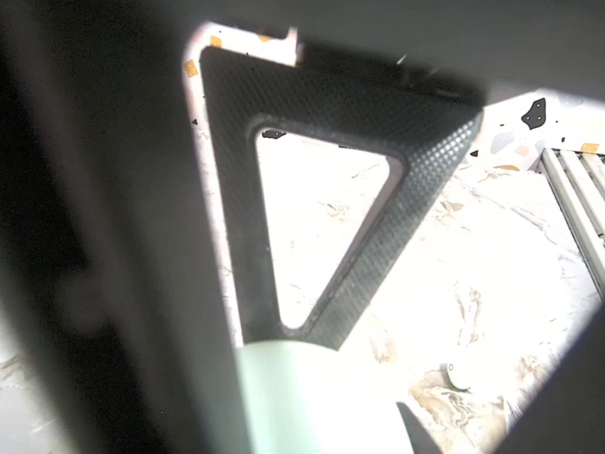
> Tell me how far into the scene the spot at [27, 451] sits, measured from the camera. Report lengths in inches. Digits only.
9.9
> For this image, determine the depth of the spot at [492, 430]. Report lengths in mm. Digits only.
271
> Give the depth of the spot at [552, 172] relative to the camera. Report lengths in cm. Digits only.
53.9
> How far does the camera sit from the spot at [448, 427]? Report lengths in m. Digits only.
0.272
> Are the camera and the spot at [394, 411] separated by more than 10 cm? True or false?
false
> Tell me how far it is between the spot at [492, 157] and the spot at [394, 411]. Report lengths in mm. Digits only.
624
